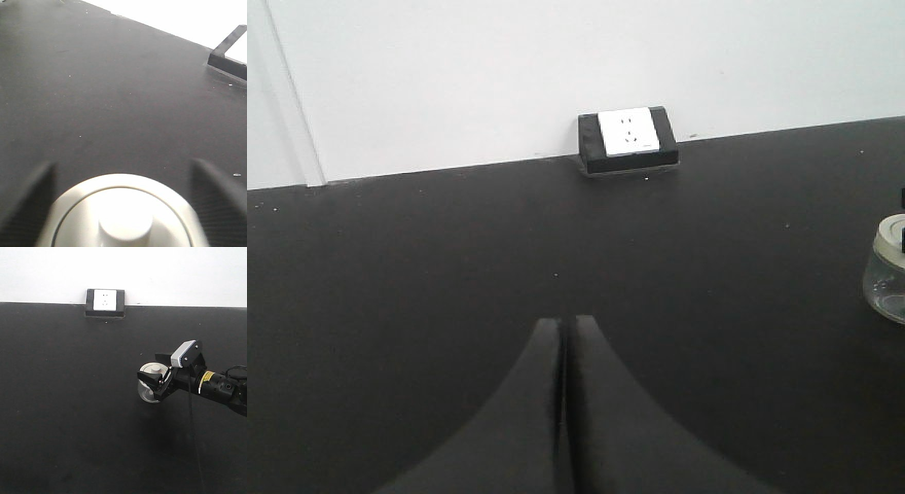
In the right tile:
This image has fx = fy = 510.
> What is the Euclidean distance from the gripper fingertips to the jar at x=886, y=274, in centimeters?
43.0
